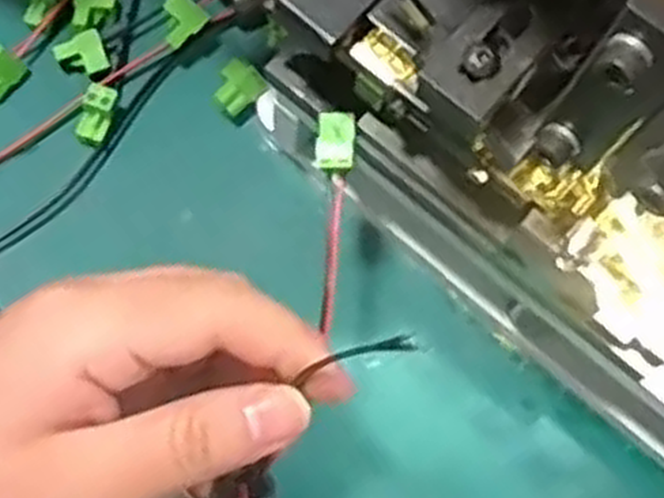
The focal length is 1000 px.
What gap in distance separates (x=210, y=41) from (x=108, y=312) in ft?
0.502

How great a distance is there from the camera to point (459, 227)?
297 millimetres

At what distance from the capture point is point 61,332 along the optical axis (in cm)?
26.0

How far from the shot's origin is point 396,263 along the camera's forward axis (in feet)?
1.215

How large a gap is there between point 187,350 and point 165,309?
0.044 ft

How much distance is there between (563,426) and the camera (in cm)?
36.0

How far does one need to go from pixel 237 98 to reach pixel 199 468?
0.492 feet

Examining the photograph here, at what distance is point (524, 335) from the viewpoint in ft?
1.162

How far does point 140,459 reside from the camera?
26.2 centimetres

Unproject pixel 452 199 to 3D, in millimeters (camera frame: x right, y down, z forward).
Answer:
(35, -15, 296)

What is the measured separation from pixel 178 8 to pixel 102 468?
174 millimetres

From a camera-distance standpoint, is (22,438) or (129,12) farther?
(129,12)

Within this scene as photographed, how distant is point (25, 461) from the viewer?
0.834ft

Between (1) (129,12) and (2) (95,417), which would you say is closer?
(2) (95,417)

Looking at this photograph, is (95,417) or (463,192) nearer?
(95,417)

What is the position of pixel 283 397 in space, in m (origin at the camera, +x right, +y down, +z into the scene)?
(-0.013, 0.040, 0.275)

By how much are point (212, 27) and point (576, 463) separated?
206mm

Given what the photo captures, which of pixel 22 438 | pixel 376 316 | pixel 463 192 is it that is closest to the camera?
pixel 22 438

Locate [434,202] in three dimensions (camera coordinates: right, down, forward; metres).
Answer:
(0.030, -0.014, 0.299)

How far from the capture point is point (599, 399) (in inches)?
13.89

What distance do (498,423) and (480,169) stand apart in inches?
4.82

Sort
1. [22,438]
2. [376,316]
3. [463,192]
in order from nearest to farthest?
[22,438] → [463,192] → [376,316]

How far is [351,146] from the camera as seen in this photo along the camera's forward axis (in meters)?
0.295
